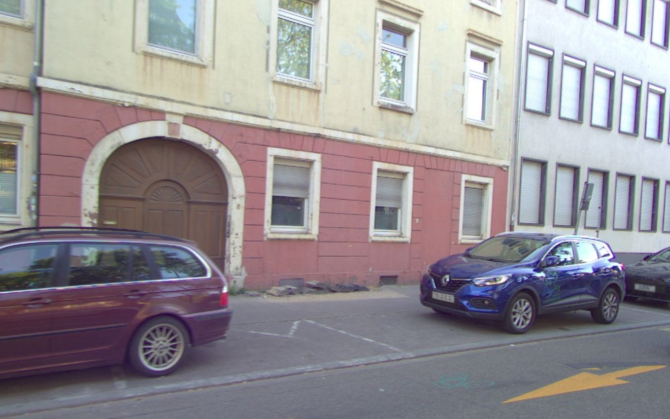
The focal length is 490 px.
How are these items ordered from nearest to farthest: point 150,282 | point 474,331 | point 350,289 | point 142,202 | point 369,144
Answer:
1. point 150,282
2. point 474,331
3. point 142,202
4. point 350,289
5. point 369,144

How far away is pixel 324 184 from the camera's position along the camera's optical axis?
1137 centimetres

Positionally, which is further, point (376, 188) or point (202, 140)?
point (376, 188)

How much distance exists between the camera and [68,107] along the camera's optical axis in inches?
314

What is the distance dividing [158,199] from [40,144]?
7.37 feet

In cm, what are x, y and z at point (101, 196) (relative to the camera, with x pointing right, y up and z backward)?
(-427, 24, -852)

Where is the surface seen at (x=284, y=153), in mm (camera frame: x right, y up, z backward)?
(-1127, 1174, -10689)

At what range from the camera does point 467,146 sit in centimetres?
1452

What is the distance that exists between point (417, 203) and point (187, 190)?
6.33m

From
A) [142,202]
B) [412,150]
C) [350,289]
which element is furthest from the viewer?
[412,150]

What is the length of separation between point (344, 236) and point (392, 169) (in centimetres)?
239

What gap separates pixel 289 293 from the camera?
9.95m

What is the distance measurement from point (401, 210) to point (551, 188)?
6.70m

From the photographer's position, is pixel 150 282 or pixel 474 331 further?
pixel 474 331

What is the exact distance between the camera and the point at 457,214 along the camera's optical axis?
14334 millimetres

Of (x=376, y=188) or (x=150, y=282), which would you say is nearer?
(x=150, y=282)

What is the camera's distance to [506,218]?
51.3 feet

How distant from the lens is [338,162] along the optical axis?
11.6 m

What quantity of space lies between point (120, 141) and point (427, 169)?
26.4ft

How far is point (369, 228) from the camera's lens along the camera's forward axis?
12.3 metres

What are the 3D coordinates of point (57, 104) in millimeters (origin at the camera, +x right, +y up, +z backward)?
(-4689, 1711, -7878)

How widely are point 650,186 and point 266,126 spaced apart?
57.1 feet

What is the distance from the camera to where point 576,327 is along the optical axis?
8855 mm
